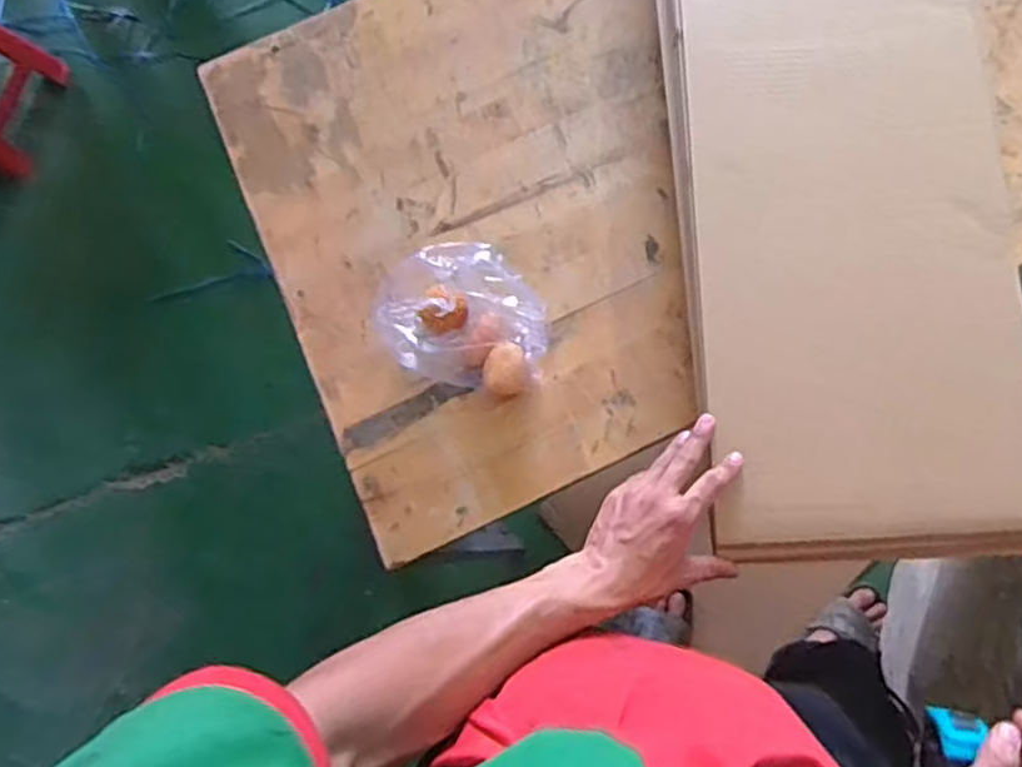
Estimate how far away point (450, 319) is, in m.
0.677
